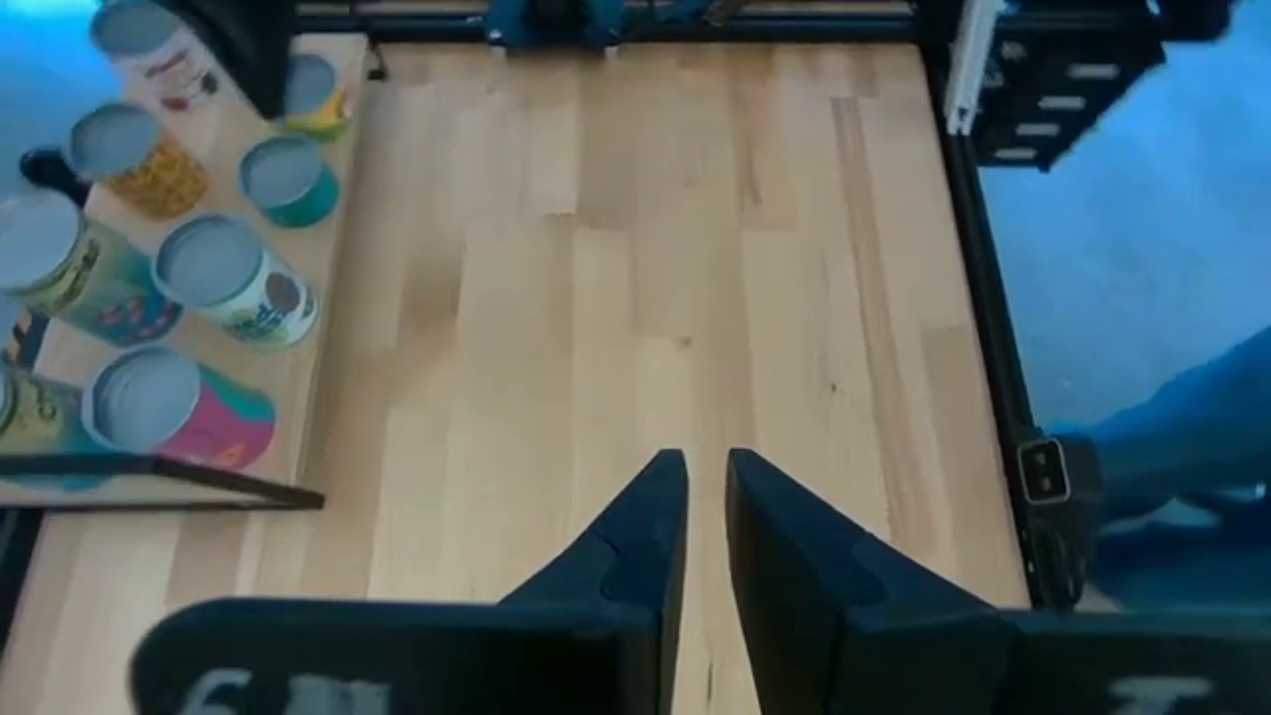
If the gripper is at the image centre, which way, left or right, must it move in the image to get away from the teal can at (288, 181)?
Right.
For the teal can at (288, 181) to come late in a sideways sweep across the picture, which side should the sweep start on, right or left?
Right.
